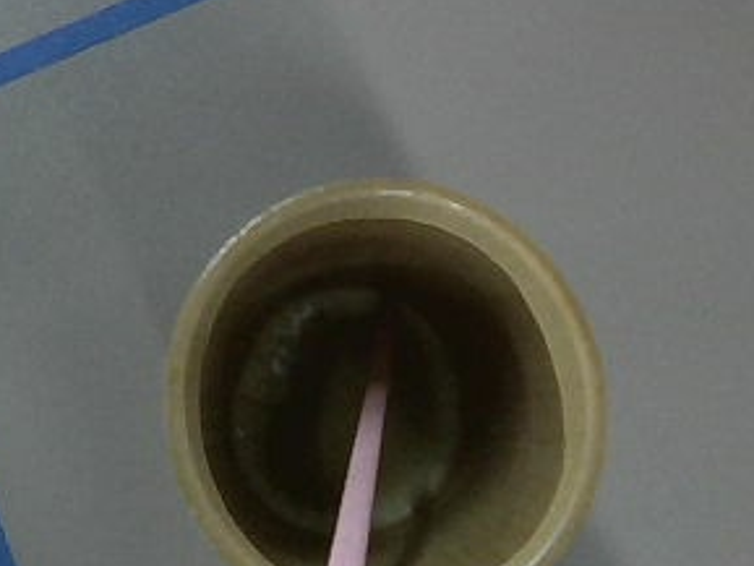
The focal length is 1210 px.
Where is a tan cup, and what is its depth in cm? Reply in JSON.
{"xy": [530, 322], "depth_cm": 23.7}
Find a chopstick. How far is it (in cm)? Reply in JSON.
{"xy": [356, 536], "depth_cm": 22.7}
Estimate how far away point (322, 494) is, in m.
0.327
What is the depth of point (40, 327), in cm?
35.2
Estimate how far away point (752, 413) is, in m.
0.336
